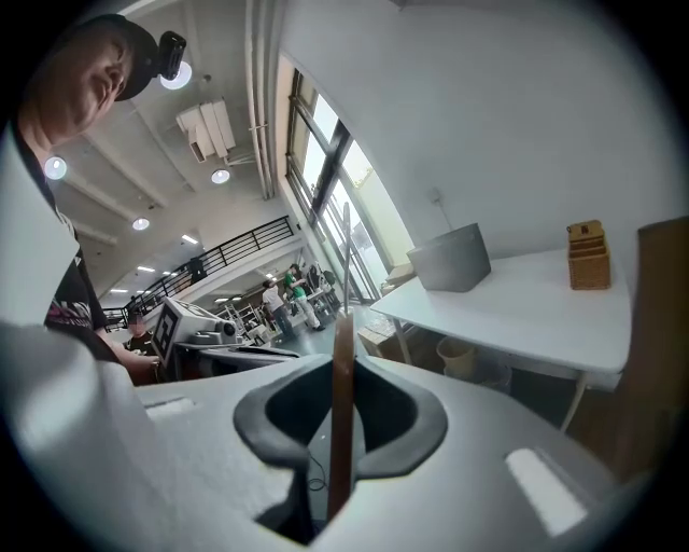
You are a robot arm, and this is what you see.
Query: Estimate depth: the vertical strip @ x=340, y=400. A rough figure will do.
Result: 0.1 m
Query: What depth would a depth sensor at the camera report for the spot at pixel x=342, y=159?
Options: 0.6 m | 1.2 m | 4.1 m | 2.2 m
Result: 2.2 m
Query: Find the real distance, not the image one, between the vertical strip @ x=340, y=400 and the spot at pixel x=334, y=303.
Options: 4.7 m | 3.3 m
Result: 4.7 m
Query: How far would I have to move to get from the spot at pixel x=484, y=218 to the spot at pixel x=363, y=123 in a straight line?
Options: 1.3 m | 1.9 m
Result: 1.3 m
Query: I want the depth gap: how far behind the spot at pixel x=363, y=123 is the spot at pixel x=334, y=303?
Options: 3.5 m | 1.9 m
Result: 3.5 m
